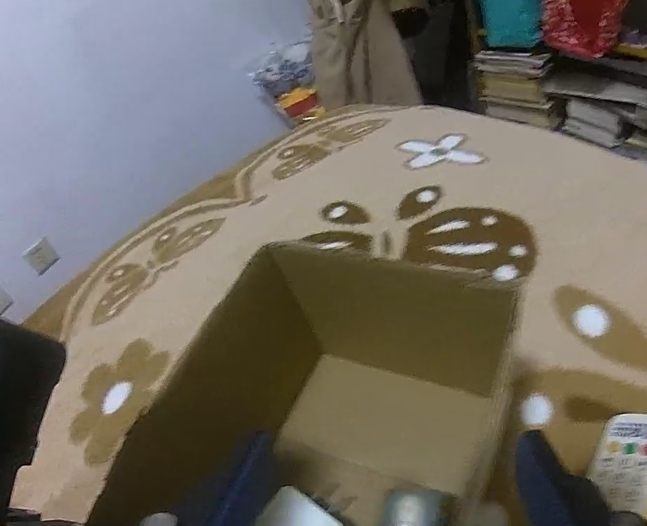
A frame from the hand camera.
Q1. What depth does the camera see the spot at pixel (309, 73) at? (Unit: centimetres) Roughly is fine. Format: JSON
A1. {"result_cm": 126}

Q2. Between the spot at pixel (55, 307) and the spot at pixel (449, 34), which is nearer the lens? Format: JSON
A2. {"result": "spot at pixel (55, 307)"}

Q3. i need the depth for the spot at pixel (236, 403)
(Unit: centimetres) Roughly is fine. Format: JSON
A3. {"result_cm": 23}

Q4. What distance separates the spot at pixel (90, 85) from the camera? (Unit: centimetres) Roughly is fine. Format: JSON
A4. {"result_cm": 105}

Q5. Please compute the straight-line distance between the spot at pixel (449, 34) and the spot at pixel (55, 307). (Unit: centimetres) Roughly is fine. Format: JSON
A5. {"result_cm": 122}

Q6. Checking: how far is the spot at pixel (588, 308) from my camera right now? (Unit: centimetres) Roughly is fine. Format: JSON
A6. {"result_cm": 27}

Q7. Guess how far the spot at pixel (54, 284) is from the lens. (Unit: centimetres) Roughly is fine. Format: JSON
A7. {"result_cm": 117}

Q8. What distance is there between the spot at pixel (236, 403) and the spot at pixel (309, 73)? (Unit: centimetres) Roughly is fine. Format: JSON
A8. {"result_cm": 122}

